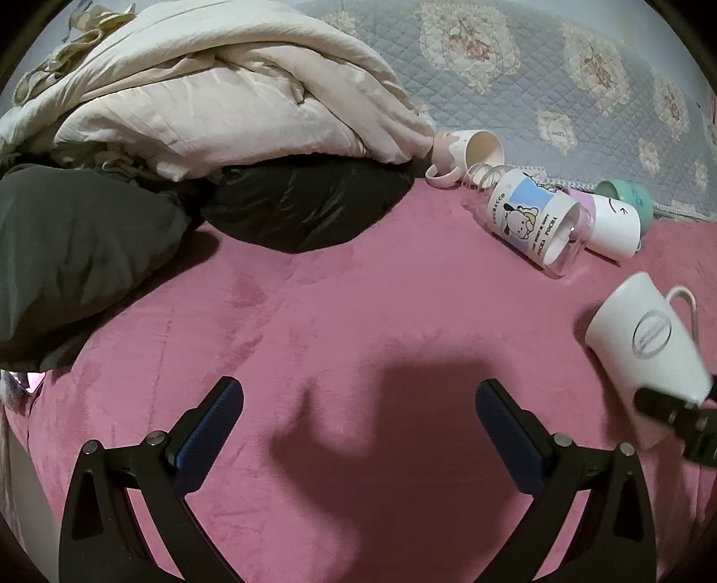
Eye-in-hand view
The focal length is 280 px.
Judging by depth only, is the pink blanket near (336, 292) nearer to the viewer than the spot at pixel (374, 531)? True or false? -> false
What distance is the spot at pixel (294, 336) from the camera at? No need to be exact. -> It's roughly 21cm from the lens.
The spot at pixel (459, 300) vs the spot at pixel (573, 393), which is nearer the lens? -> Looks like the spot at pixel (573, 393).
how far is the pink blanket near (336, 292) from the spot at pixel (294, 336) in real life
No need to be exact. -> They're about 5cm apart.
